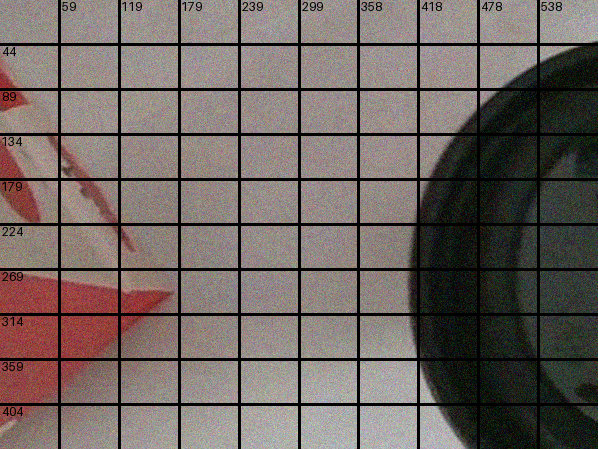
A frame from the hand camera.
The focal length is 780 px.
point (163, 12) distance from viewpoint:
24 cm
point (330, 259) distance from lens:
23 cm
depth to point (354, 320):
23 cm
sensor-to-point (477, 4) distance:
24 cm
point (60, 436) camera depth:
23 cm
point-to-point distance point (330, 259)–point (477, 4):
9 cm
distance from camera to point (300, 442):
23 cm
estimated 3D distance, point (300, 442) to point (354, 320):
4 cm
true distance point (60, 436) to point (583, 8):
20 cm
